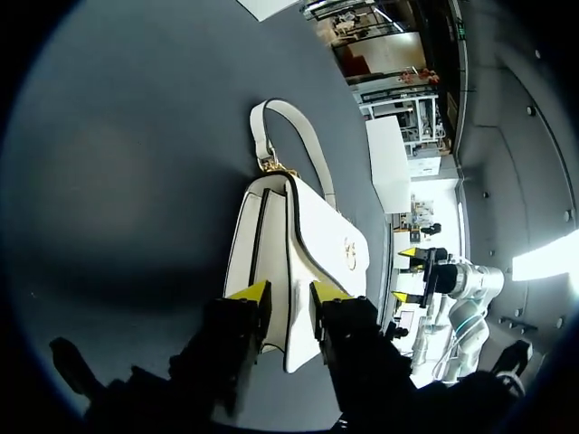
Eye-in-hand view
what is distance of the surface at [215, 149] to the camera
[m]
Answer: Around 0.135 meters.
depth check: the surface at [393, 212] vs the small metal clasp at [348, 246], which is farther
Answer: The surface at [393, 212].
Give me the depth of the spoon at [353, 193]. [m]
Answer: Spoon not visible.
Is the surface at [233, 270] more remote from the camera than the surface at [368, 288]?
Answer: Nope.
